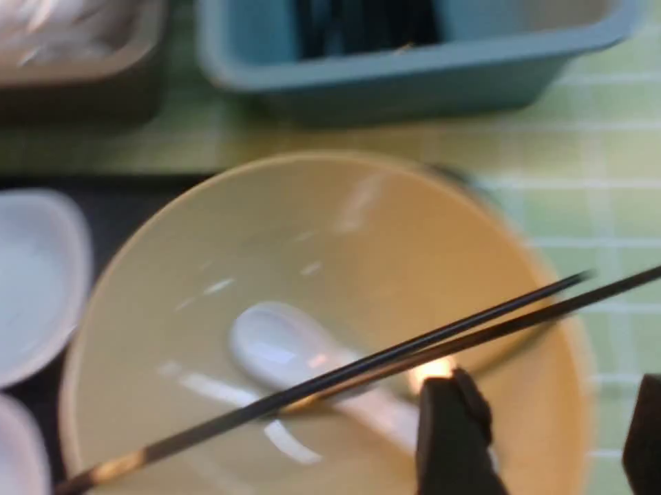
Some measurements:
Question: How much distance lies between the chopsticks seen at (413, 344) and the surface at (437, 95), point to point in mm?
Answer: 153 mm

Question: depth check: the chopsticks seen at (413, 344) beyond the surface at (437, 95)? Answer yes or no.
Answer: no

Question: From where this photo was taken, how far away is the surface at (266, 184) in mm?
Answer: 321 mm

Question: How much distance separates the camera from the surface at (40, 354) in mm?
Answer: 355 mm

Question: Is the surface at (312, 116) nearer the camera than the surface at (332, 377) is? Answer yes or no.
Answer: no

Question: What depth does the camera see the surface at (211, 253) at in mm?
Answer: 326 mm

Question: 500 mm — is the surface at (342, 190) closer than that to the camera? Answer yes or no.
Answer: yes

